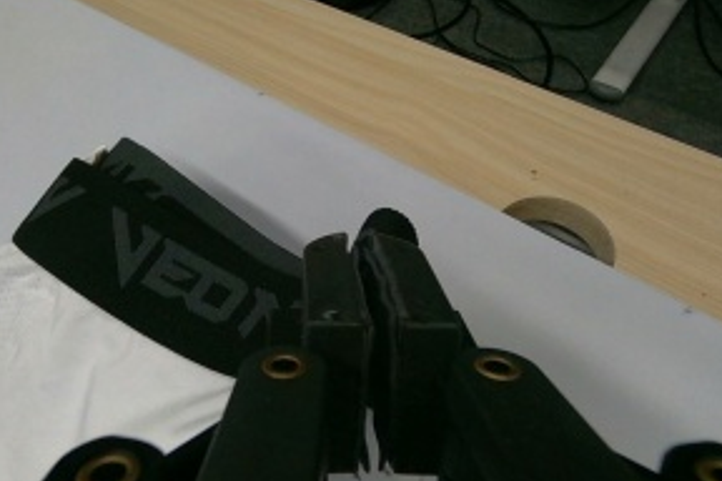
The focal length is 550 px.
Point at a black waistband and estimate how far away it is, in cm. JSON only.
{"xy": [129, 231], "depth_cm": 17.4}
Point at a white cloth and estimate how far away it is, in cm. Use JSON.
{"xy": [23, 377], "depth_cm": 19.5}
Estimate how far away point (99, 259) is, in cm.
17.4
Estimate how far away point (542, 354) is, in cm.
18.3
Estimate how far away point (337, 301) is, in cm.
8.3
